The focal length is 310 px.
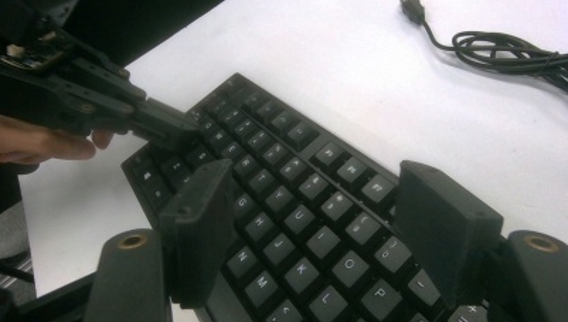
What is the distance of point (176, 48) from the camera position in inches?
15.08

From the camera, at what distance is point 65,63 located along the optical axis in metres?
0.203

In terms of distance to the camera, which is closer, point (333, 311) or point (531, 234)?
point (531, 234)

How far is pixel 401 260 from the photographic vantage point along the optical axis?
0.139m

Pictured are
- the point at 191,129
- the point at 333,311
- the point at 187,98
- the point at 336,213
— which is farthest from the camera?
the point at 187,98

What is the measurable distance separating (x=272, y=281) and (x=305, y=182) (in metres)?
0.058

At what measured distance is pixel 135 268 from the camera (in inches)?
2.27

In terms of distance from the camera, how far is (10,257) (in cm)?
108.3

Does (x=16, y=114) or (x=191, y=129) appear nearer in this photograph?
(x=16, y=114)

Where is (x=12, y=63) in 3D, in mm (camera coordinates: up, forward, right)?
(55, 173, -153)

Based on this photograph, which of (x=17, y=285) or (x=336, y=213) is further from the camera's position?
(x=17, y=285)

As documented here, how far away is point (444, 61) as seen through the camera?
9.33 inches

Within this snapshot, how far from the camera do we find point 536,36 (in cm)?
22.5

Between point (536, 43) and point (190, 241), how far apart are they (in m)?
0.276

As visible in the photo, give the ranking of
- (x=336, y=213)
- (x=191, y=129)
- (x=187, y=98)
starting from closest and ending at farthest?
(x=336, y=213) < (x=191, y=129) < (x=187, y=98)

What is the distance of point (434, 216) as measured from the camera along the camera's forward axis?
0.262 feet

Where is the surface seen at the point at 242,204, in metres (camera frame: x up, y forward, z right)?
(-0.026, 0.186, -0.025)

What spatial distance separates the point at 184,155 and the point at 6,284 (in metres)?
1.271

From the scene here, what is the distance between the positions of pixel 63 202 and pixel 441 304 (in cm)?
29.6

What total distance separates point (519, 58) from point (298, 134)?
0.507ft

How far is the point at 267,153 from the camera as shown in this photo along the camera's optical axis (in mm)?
203

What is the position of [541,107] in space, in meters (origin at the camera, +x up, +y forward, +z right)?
(0.034, 0.189, 0.161)

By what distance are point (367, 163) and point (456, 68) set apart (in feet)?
0.394
